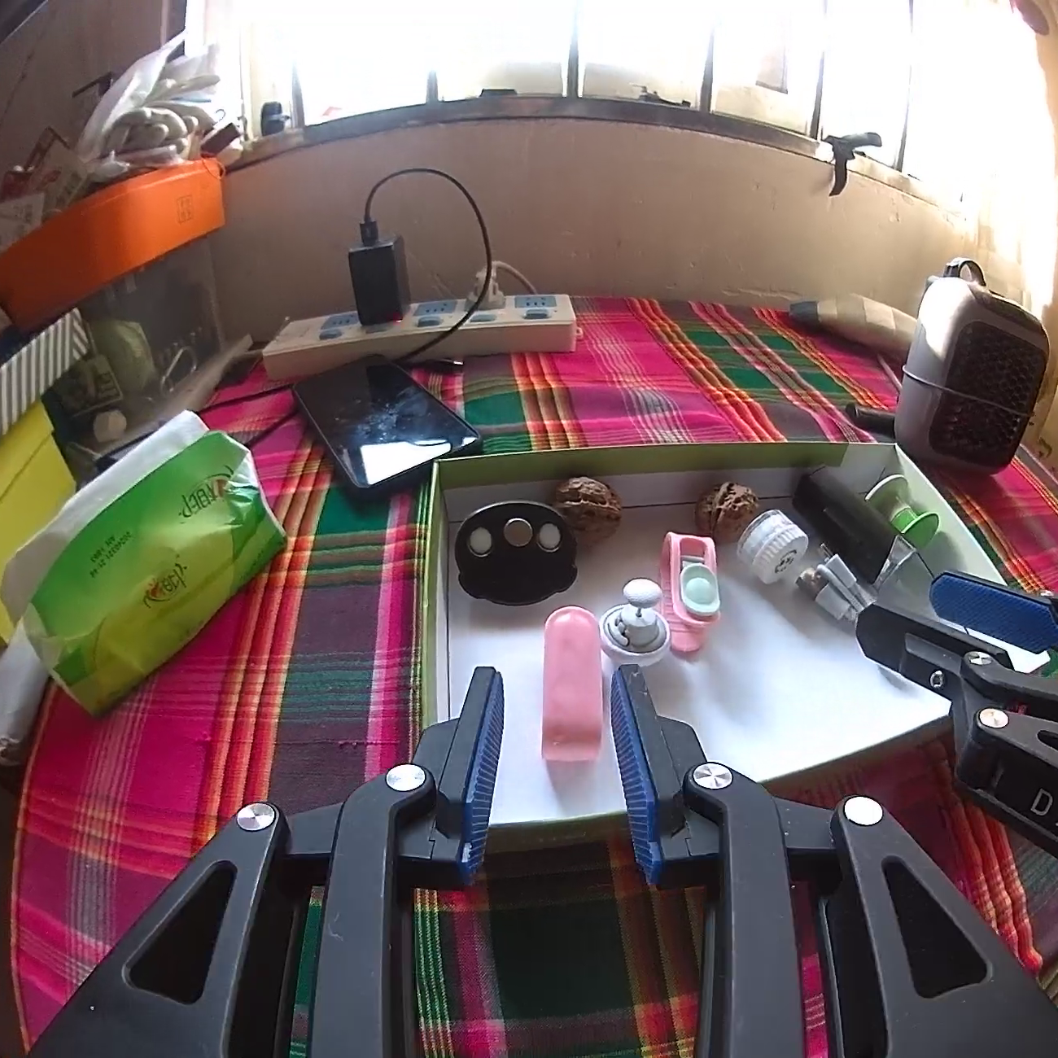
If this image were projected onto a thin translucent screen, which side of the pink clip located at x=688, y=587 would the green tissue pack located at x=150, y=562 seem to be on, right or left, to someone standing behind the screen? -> right
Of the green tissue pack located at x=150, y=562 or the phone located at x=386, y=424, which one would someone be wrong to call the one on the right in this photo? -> the green tissue pack
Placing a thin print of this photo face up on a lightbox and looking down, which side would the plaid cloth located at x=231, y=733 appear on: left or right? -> left
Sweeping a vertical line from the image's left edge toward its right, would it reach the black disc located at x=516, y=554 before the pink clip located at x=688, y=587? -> yes
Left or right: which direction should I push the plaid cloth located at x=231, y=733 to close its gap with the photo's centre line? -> right
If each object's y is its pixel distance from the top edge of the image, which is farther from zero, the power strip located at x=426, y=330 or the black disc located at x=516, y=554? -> the black disc
